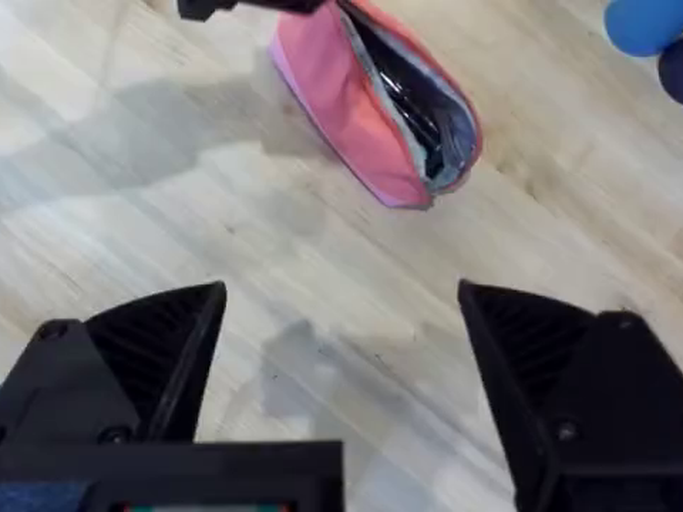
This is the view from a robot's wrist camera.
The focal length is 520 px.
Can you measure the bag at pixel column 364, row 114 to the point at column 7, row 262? 14.0 in.
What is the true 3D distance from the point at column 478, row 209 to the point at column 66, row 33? 17.3 in.
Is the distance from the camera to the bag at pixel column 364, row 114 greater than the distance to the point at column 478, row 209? No.
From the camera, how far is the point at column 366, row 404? 19.2 in.
